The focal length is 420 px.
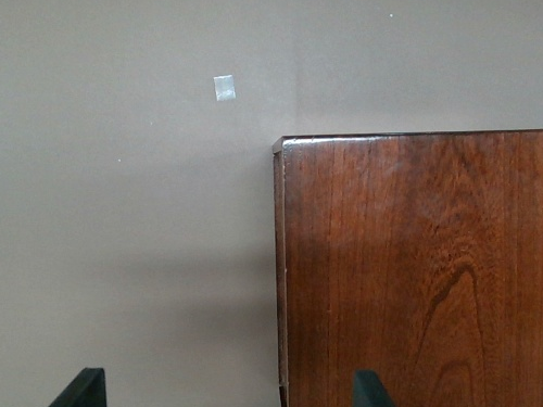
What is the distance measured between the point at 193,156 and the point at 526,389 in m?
0.442

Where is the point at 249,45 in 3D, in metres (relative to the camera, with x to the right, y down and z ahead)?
(-0.029, -0.200, 0.544)

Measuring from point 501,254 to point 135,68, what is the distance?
0.463 m

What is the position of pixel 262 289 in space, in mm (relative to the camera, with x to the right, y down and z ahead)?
(-13, 118, 574)

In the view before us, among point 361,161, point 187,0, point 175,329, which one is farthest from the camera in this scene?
point 175,329

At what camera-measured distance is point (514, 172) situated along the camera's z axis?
1.186ft

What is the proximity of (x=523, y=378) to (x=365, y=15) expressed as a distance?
444mm

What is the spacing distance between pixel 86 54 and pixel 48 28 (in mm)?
56

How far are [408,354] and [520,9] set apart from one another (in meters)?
0.464

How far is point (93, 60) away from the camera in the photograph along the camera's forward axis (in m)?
0.535

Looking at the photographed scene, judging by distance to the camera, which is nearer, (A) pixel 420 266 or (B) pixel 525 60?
(A) pixel 420 266

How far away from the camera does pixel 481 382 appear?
0.379 m

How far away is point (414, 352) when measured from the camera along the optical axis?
14.65 inches

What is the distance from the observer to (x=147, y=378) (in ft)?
1.894

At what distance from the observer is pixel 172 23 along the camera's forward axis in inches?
21.11

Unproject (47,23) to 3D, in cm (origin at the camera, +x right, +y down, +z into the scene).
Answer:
(-28.3, -22.7, 52.8)

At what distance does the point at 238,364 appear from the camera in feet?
1.910

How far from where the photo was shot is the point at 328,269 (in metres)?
0.361

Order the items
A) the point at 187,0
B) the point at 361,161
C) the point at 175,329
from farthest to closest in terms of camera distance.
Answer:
1. the point at 175,329
2. the point at 187,0
3. the point at 361,161

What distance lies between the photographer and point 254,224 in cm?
56.5

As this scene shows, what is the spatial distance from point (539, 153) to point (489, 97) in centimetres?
23.3

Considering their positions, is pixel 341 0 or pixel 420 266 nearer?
pixel 420 266
